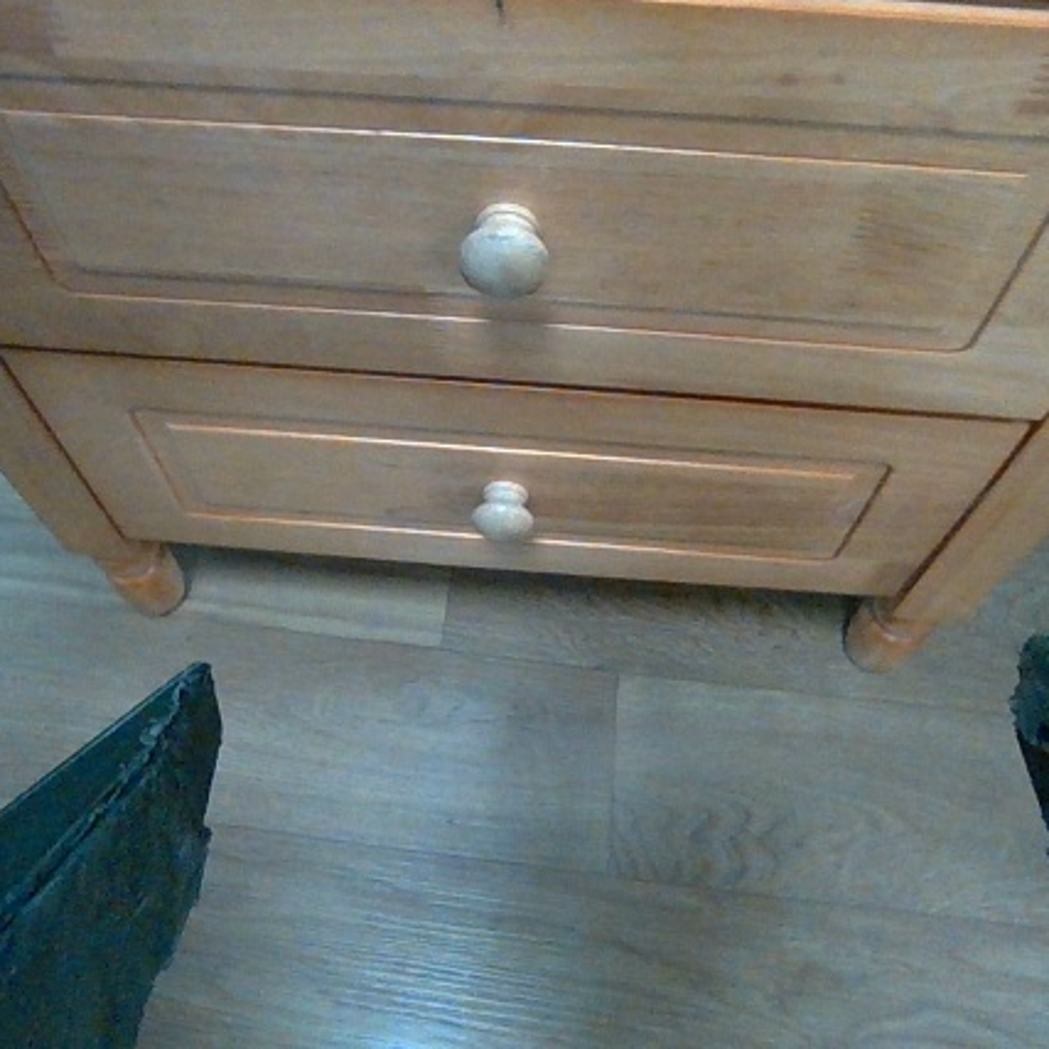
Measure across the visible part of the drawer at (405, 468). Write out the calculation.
Physical size ≈ 37.8 cm
Endpoints: (66, 444), (965, 510)
Size in pixels = √((965 - 66)² + (510 - 444)²) = 901 px
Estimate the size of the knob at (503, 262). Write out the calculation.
Physical size ≈ 2.7 cm
Endpoints: (503, 205), (503, 298)
Size in pixels = 298 - 205 = 93 px
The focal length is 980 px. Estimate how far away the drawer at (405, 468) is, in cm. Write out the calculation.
Depth = focal length · physical size / size in pixels = 980 · 37.8 / 901 = 41.1 cm
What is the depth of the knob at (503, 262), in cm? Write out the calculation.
Depth = focal length · physical size / size in pixels = 980 · 2.7 / 93 = 28.5 cm
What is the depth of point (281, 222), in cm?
29.3
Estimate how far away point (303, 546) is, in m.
0.484
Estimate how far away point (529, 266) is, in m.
0.281
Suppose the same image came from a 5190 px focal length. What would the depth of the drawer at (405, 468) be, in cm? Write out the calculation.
Depth = focal length · physical size / size in pixels = 5190 · 37.8 / 901 = 217.7 cm
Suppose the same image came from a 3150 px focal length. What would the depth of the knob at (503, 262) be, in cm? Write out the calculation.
Depth = focal length · physical size / size in pixels = 3150 · 2.7 / 93 = 91.5 cm
